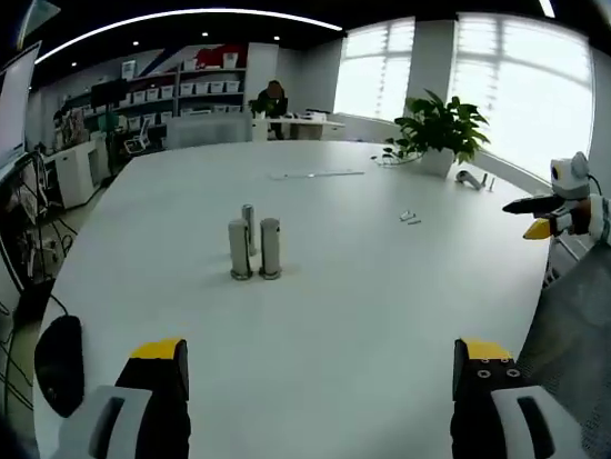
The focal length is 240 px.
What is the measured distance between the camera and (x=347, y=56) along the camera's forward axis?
10.965ft

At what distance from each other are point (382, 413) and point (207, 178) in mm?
572

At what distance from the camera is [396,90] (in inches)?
107.45

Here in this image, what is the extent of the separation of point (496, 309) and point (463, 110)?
2.718 ft

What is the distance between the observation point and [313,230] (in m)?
0.352

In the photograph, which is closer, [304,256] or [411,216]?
[304,256]

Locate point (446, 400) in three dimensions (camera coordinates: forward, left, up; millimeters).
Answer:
(127, -112, -138)

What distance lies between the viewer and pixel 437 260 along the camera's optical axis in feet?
1.006

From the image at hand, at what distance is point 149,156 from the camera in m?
0.786

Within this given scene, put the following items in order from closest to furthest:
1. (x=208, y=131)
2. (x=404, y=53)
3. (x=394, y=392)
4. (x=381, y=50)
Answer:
(x=394, y=392), (x=208, y=131), (x=404, y=53), (x=381, y=50)

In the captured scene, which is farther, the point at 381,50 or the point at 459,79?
the point at 381,50

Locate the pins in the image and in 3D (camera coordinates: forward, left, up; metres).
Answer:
(270,247), at (0.232, 0.035, -0.017)

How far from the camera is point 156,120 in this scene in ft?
11.975

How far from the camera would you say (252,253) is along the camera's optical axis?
0.932 feet

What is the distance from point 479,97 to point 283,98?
2.783 meters

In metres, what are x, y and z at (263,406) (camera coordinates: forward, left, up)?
(0.129, 0.031, -0.123)

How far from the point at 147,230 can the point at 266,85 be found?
5.131 m

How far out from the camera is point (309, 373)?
0.513 feet
